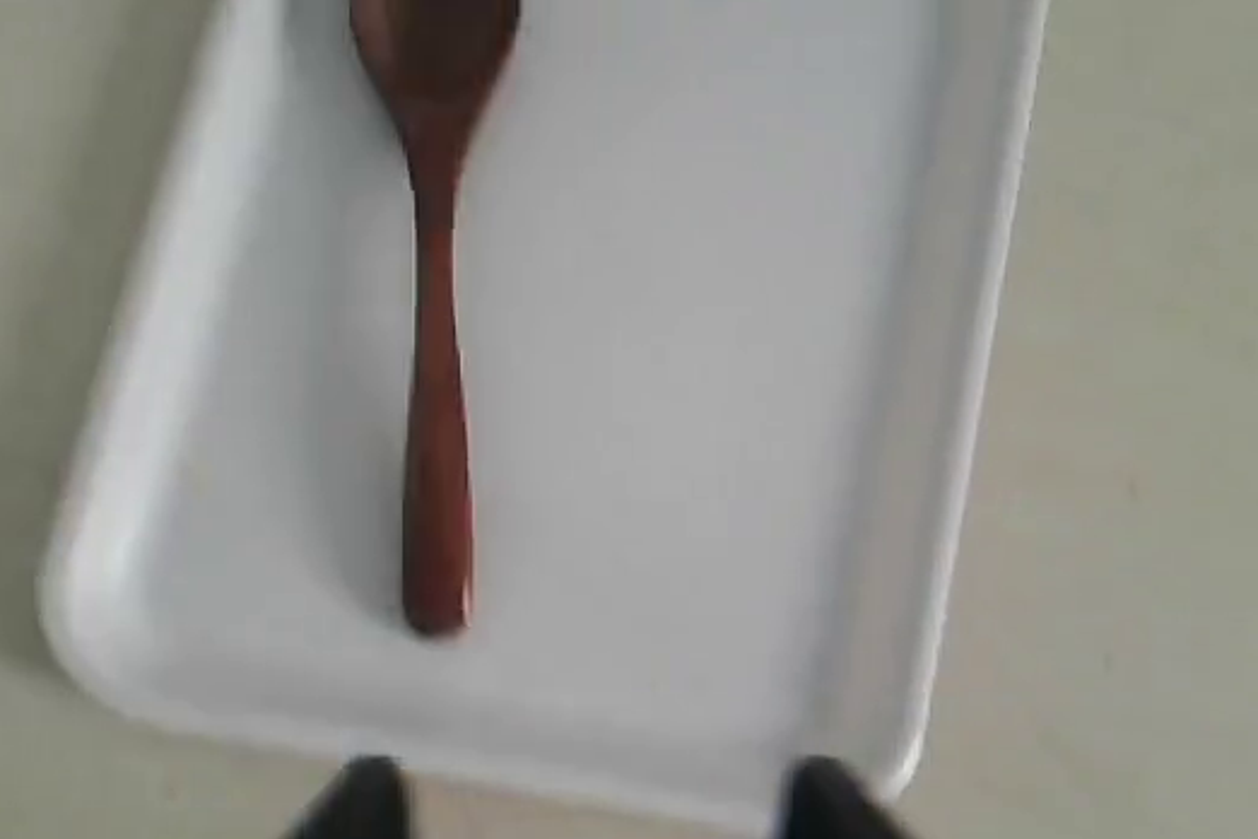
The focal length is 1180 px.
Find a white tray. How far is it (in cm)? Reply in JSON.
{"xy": [738, 203], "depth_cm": 30.2}
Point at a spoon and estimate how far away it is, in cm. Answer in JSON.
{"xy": [432, 51], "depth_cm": 28.4}
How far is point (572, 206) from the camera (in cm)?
29.5
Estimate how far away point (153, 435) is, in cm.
26.4
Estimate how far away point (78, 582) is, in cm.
25.3
